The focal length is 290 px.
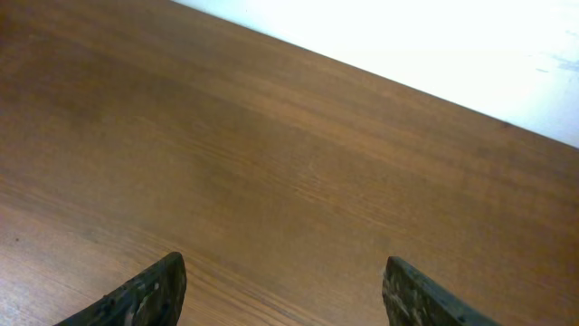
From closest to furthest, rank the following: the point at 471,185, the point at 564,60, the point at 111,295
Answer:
1. the point at 111,295
2. the point at 564,60
3. the point at 471,185

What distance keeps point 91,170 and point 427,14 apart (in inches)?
20.49

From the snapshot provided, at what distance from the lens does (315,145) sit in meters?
0.463

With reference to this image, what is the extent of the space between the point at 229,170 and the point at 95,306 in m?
0.388

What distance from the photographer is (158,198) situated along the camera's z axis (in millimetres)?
428

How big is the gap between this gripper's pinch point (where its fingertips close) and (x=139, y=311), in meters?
0.044

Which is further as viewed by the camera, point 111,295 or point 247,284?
point 247,284

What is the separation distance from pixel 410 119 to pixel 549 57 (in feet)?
0.599

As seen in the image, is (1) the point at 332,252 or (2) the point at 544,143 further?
(2) the point at 544,143

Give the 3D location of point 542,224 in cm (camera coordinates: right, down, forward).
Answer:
(37.9, 9.2, 43.2)

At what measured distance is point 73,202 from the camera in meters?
0.423

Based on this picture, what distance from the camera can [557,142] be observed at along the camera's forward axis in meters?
0.476

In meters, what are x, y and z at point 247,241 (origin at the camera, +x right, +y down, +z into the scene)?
(-0.055, 0.111, 0.412)

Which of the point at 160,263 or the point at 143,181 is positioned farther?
the point at 143,181

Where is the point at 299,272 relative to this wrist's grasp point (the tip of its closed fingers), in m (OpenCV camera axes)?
(0.018, 0.115, 0.306)

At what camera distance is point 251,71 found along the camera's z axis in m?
0.505

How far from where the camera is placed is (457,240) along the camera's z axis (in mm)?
420

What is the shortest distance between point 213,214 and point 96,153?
20.8cm

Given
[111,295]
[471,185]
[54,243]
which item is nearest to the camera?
[111,295]

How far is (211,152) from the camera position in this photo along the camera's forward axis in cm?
45.4

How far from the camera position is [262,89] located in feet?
1.621

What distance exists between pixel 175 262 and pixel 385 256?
381 mm

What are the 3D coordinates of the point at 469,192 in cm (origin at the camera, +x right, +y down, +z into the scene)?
(27.8, 4.6, 44.4)

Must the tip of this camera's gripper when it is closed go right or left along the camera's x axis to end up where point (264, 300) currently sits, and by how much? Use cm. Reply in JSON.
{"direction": "left", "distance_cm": 2.9}

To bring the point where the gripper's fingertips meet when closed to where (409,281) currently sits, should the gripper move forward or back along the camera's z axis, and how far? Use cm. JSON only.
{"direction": "back", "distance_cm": 1.9}

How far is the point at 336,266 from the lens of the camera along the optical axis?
404 mm

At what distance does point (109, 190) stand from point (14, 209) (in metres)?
0.131
